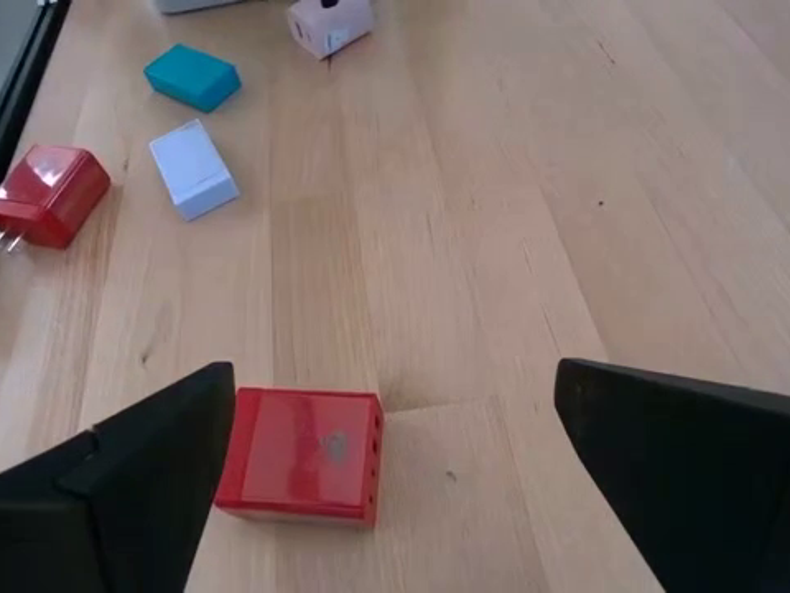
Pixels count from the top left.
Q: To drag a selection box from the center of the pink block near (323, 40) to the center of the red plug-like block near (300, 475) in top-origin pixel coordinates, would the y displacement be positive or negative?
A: positive
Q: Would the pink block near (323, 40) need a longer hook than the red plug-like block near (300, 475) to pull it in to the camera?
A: yes
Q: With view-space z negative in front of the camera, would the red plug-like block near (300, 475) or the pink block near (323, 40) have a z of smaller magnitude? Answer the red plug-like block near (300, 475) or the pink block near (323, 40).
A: the red plug-like block
